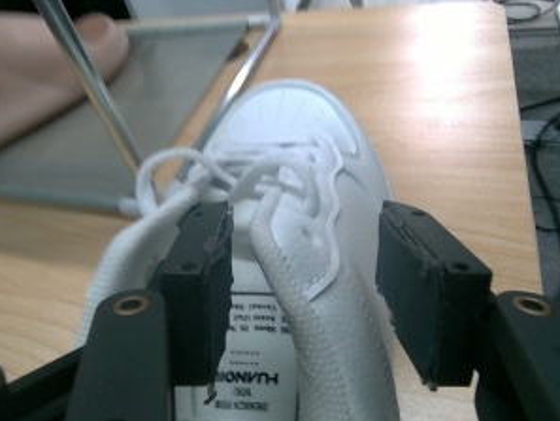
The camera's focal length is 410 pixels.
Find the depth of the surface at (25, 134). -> approx. 35.7 centimeters
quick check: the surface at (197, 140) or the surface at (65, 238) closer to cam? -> the surface at (65, 238)
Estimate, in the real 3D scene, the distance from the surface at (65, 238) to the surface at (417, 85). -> approx. 27.1 centimeters
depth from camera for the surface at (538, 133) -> approx. 113.7 centimeters
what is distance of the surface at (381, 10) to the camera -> approx. 39.7 centimeters
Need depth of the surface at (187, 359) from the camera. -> approx. 7.3 centimeters
